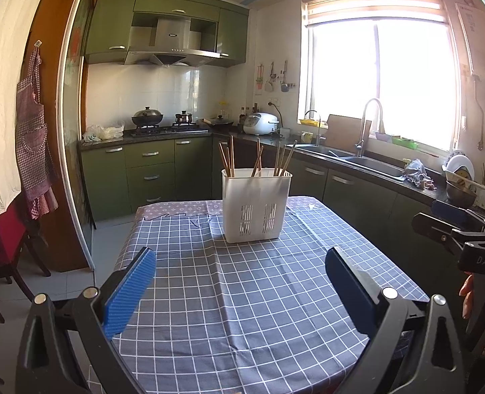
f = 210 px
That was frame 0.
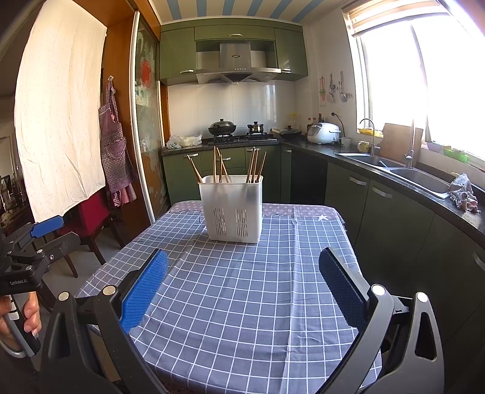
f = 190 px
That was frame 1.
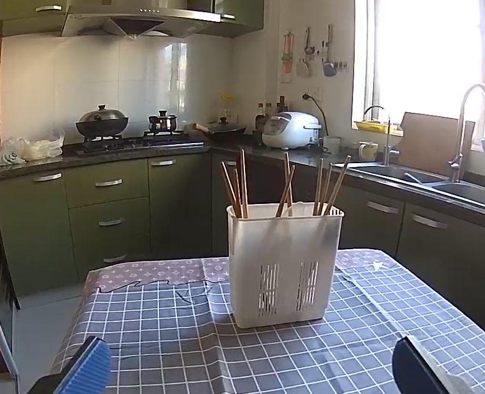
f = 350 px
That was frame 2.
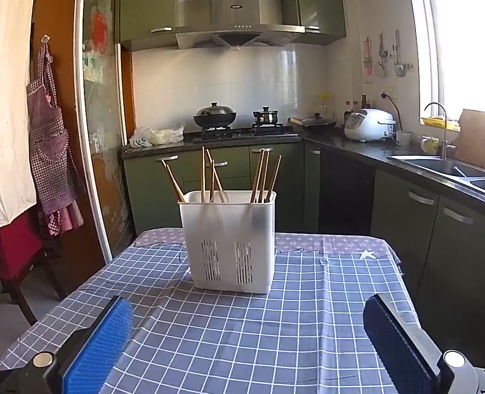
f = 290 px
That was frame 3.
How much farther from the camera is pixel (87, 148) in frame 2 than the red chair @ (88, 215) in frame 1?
34 inches
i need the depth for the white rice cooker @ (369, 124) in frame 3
63 inches
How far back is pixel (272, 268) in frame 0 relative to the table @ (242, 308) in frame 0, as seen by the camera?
4 inches
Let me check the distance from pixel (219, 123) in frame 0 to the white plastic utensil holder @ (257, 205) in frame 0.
72 inches
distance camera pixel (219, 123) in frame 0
82 inches
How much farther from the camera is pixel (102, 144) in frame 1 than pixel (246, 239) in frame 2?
27 inches
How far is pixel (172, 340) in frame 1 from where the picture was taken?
8 inches
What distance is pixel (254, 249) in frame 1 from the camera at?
17 inches
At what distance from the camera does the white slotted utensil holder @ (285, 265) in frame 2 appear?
17 inches
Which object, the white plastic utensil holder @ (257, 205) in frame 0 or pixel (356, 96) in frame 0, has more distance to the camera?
Pixel (356, 96) in frame 0
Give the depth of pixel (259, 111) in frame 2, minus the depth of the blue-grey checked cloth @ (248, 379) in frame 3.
80 inches
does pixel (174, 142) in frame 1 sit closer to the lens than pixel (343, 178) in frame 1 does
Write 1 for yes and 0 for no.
0
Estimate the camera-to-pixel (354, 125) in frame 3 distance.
65 inches
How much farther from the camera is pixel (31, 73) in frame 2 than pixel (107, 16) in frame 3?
13 inches
